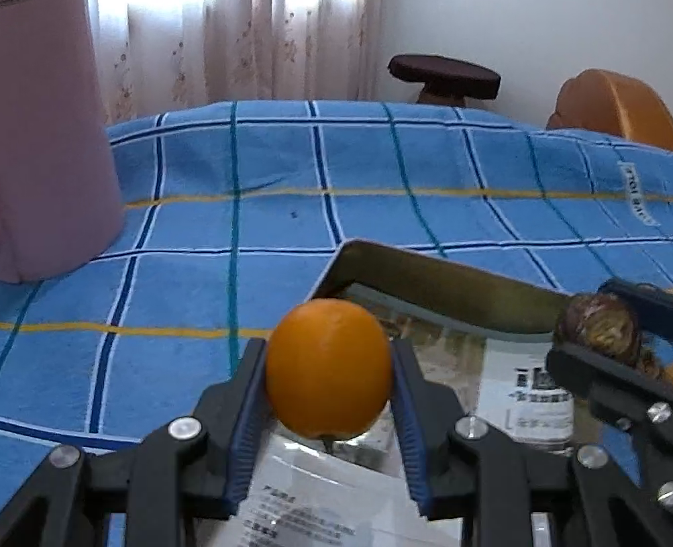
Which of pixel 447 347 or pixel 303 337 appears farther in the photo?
pixel 447 347

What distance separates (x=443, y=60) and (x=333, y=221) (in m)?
2.150

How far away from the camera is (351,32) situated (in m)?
1.890

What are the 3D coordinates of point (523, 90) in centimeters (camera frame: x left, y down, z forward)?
(-115.2, -110.2, 214.3)

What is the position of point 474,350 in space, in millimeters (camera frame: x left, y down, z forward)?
(-82, 47, 234)

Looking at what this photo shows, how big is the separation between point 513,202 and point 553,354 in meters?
0.289

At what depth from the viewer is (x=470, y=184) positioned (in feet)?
1.249

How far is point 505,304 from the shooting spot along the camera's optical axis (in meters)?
0.228

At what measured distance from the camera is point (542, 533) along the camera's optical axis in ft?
0.430

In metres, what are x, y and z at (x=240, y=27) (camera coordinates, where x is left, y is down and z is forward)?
(0.312, -0.798, 1.136)

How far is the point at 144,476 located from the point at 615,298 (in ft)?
0.533

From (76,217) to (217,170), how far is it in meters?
0.140

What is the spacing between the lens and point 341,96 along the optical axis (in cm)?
205.4

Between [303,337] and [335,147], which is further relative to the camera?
[335,147]

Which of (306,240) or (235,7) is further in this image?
(235,7)

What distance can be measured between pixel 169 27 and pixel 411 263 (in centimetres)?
110.0

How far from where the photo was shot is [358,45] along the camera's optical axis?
78.43 inches

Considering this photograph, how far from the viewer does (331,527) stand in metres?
0.150

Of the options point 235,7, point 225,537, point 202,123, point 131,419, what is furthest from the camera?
point 235,7

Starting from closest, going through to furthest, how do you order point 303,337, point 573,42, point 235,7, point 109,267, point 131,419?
point 303,337 → point 131,419 → point 109,267 → point 235,7 → point 573,42

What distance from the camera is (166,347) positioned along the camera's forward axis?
217mm

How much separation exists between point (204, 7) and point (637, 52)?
7.750ft

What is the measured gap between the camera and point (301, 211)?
1.118 feet
